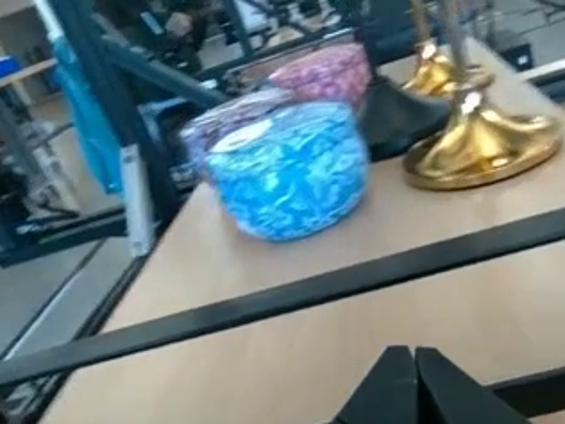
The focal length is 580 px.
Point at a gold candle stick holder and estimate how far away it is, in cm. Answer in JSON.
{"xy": [494, 144], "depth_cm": 23.0}
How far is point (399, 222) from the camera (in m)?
0.22
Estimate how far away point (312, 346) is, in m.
0.16
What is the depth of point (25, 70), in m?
4.82
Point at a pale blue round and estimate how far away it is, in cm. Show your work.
Location: (290, 161)
Edges: (222, 201), (363, 145)
Apparent size = sqrt((363 - 222)^2 + (201 - 145)^2) = 152 px
True size ≈ 5.9 cm
Distance = focal length * true size / apparent size = 580 * 5.9 / 152 = 22.5 cm
